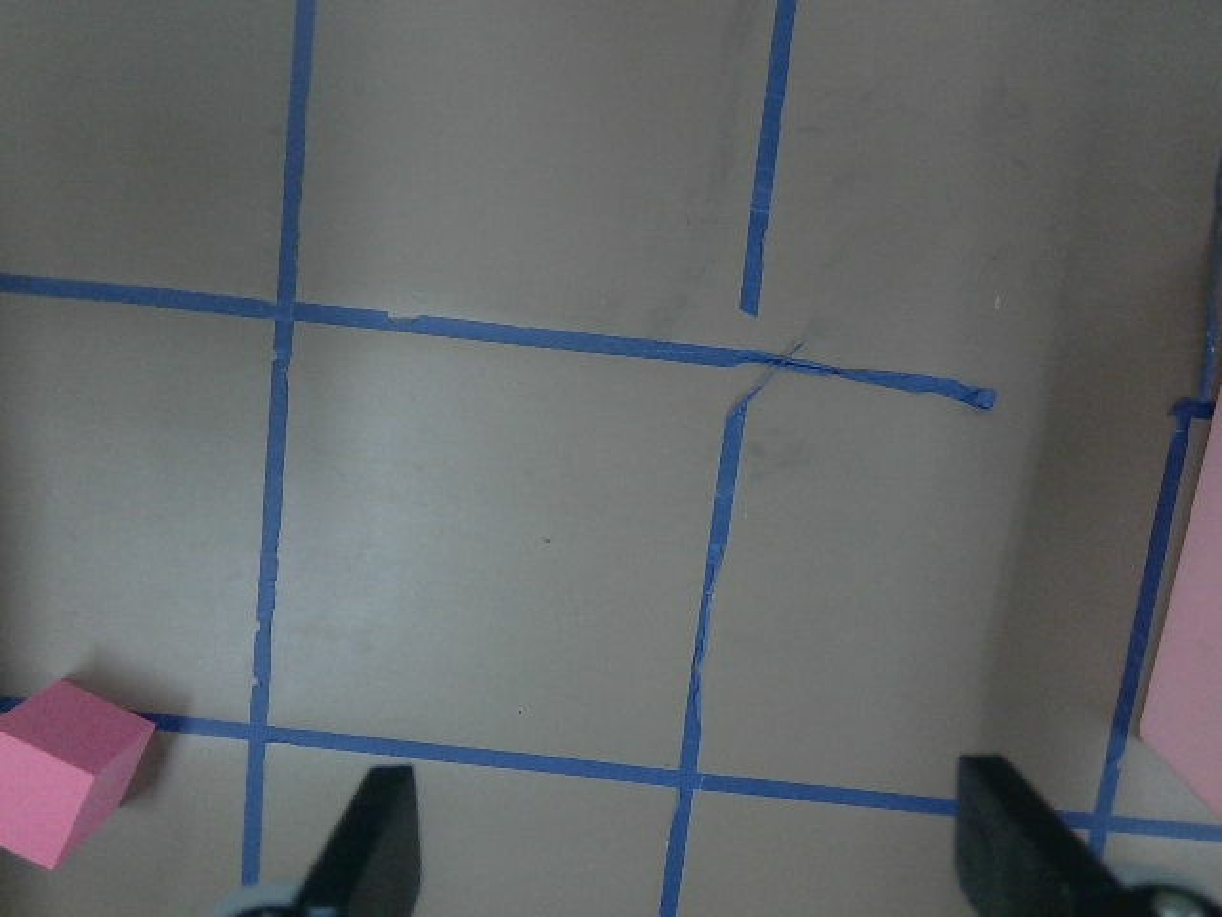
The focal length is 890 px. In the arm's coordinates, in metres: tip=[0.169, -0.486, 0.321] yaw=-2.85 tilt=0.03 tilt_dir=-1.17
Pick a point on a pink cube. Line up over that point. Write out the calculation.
Pink cube: pixel (69, 746)
Where the gripper would land: (645, 527)
Error right in the picture ~ -0.298 m
Error up in the picture ~ -0.101 m
Picture right, in the arm's axes = (cos(yaw), sin(yaw)) = (cos(-2.85), sin(-2.85)) = (-0.958, -0.287)
Picture up, in the arm's axes = (-sin(yaw), cos(yaw)) = (0.287, -0.958)
Move = error right * picture right + error up * picture up = -0.298 * (-0.958, -0.287) + (-0.101) * (0.287, -0.958) = (0.256, 0.182) m
New position = tip + move = (0.169, -0.486) + (0.256, 0.182) = (0.425, -0.304) m
Distance to move = sqrt(0.256**2 + 0.182**2) = 0.314 m
Lined up before the move (within 0.02 m)? 0.314 >= 0.02, so no
